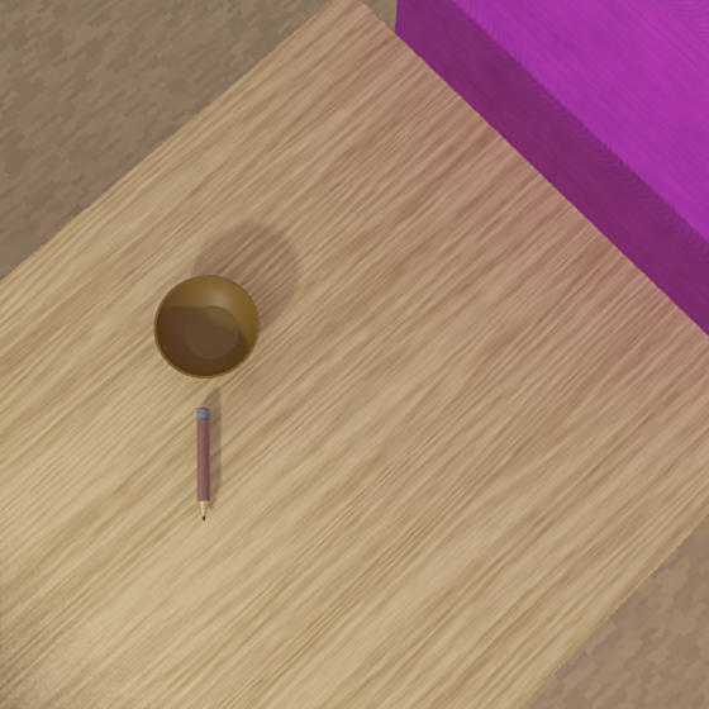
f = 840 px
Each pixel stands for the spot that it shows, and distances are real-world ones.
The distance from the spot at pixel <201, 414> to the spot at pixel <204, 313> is 4.6 in.
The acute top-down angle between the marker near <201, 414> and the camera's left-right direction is 88 degrees.
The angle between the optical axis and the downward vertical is 11 degrees.
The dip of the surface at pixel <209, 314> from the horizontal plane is 0 degrees.
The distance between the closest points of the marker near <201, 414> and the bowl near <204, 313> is 1.4 in.
